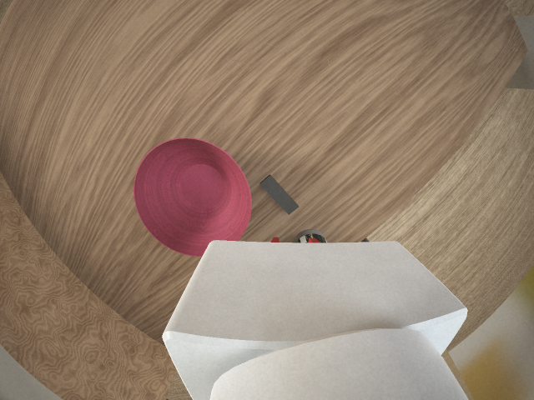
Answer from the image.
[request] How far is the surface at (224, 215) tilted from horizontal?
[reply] Approx. 49°
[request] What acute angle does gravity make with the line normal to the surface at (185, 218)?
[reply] Approx. 49°
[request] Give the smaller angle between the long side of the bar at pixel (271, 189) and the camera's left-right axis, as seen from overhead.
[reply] Approx. 48°
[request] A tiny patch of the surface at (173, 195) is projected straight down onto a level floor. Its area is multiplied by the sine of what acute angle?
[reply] Approx. 43°
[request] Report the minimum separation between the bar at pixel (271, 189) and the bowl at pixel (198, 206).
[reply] Approx. 33 millimeters
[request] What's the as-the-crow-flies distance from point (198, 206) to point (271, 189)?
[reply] Approx. 111 millimeters
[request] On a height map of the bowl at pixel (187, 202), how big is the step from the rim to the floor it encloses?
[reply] Approx. 63 millimeters
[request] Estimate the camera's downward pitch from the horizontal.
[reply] Approx. 69°
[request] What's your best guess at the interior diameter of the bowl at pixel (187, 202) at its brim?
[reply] Approx. 151 millimeters
